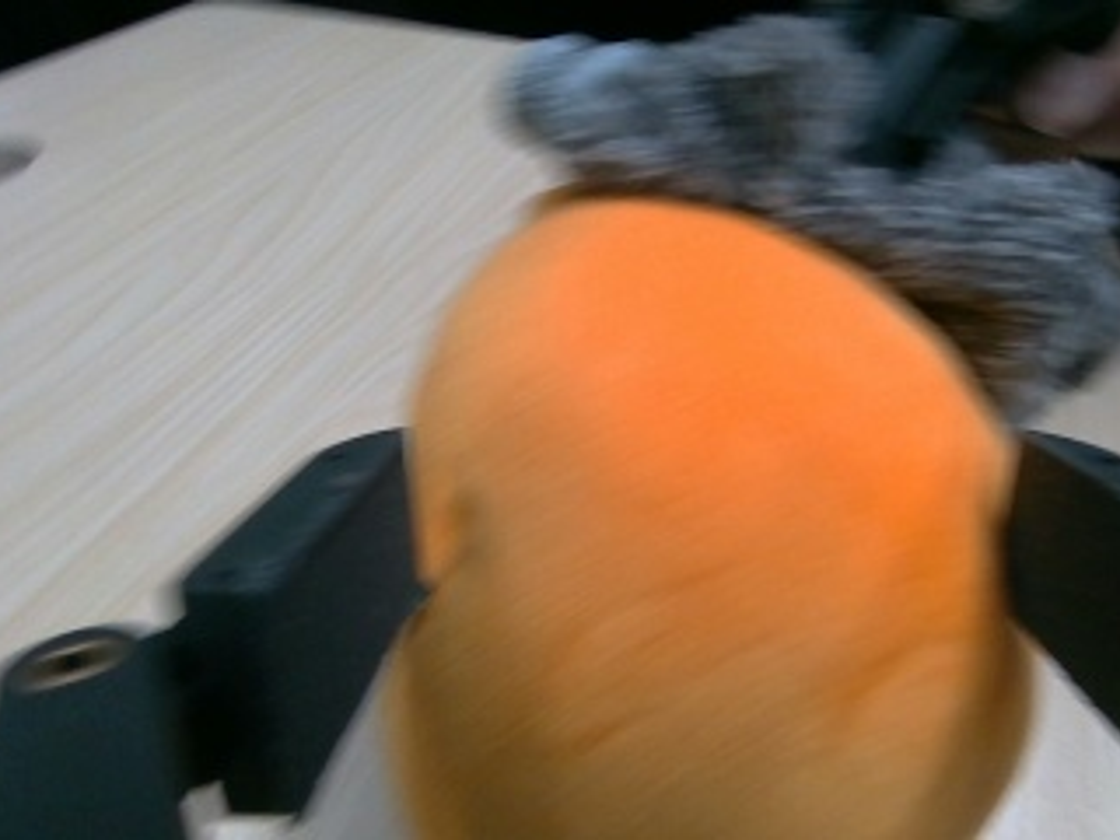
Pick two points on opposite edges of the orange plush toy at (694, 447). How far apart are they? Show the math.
True size ≈ 8.0 cm
Edge pixels: (422, 385), (999, 517)
Size in pixels = √((999 − 422)² + (517 − 385)²) = 592 px
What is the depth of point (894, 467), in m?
0.095
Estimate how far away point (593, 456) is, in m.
0.091
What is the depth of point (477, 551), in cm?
9.1
